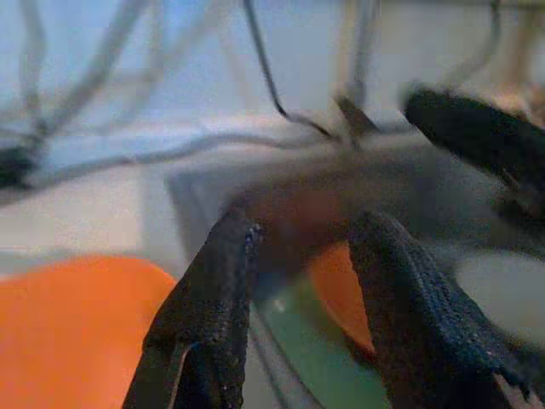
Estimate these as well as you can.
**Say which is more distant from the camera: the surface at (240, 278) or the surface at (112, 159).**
The surface at (112, 159).

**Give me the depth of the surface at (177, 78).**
0.417 m.

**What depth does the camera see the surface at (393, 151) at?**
0.489 m.

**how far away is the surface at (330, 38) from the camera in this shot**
0.459 m.

